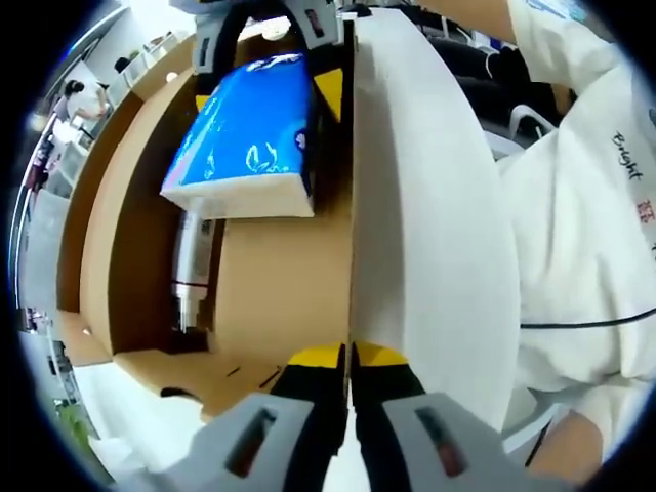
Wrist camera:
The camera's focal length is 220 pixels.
Query: At what distance from the camera does the spot at pixel x=445, y=301 appear (centimeters)? No need to be exact. Write numbers in words.
Result: fifteen centimetres
Query: Is it the spot at pixel x=309, y=113 or the spot at pixel x=395, y=404 that's closer to the camera?
Result: the spot at pixel x=395, y=404
Query: Looking at this photo, is the spot at pixel x=187, y=101 or the spot at pixel x=227, y=375 farther from where the picture was taken?
Result: the spot at pixel x=187, y=101
